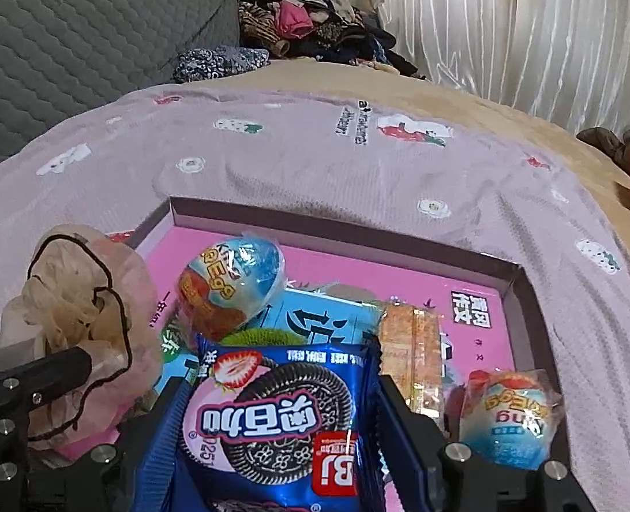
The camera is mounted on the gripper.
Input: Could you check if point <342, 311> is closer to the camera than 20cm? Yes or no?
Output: No.
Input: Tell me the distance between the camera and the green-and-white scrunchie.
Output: No green-and-white scrunchie in view, so I can't say.
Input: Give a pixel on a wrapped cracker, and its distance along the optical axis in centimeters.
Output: <409, 350>, 18.6cm
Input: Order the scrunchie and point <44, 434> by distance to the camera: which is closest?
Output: Point <44, 434>.
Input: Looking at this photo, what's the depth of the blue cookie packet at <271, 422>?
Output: Around 9.5cm.
